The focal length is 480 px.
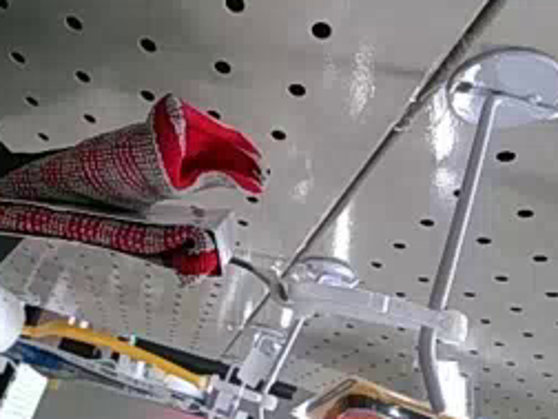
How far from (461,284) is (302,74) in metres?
0.179

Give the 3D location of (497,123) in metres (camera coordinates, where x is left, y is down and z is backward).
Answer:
(-0.075, -0.030, -0.174)

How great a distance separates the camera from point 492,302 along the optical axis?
302 mm

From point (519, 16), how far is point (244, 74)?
0.088 m

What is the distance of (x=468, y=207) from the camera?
0.474ft

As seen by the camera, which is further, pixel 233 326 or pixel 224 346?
pixel 224 346

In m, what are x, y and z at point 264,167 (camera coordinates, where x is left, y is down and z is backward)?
(0.007, -0.020, -0.227)

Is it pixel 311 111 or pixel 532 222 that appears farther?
pixel 532 222

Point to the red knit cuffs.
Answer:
(133, 189)

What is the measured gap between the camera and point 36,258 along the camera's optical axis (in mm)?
468

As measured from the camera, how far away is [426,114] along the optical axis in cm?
18.0

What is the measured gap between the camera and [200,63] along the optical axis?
17.7 centimetres

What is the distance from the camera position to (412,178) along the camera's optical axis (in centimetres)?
21.4

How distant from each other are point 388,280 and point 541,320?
95 millimetres

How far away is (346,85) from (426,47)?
0.030 m

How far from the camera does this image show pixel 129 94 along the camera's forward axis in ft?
0.651

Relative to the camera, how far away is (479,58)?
0.154 m

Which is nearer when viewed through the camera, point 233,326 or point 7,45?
point 7,45
